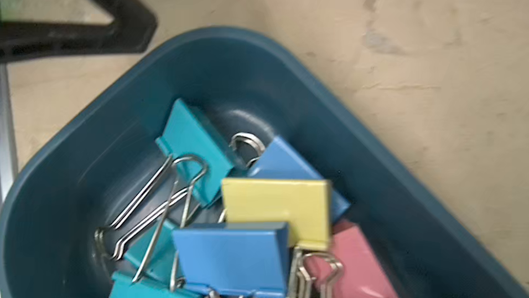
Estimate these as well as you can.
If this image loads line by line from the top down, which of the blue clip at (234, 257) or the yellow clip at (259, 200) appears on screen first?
the yellow clip
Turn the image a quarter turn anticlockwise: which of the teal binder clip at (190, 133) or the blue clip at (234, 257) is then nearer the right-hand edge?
the blue clip
